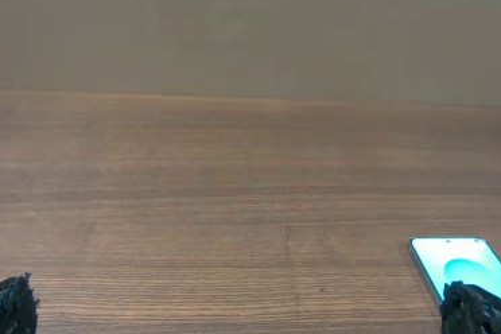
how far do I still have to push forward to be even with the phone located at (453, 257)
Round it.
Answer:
0.21m
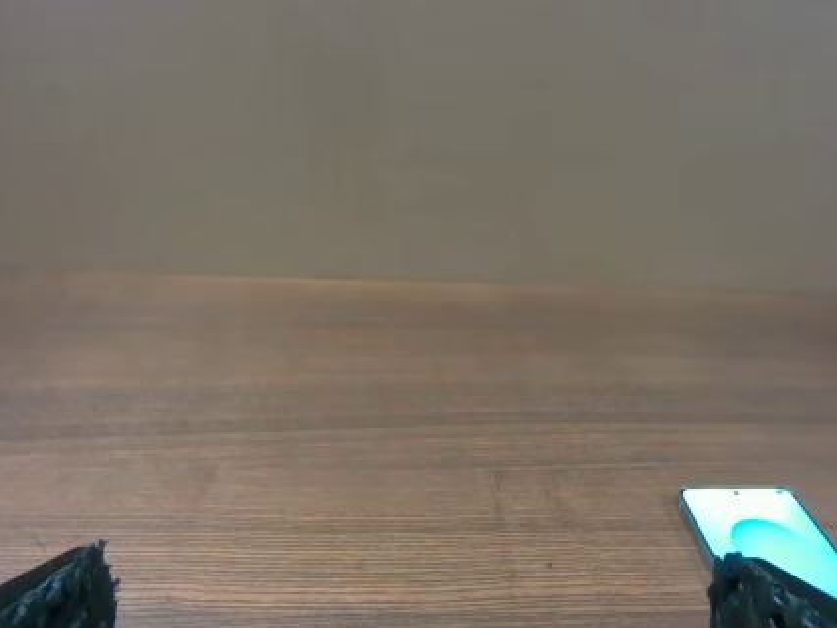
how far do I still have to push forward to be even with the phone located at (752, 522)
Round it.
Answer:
0.21m
